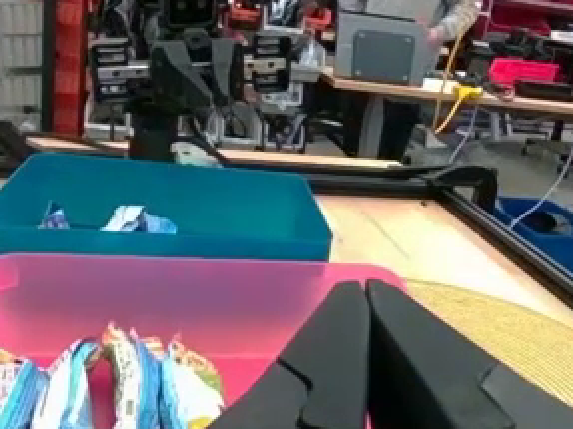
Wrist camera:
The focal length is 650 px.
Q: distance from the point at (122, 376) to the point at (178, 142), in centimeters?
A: It comes to 41.7 cm.
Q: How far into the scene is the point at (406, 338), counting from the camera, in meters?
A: That's 0.082 m.
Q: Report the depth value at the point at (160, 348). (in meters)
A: Around 0.371 m.
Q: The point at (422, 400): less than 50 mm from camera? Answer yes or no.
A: no
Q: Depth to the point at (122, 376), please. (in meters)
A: Its depth is about 0.326 m.
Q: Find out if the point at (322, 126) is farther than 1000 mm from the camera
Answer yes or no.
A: yes
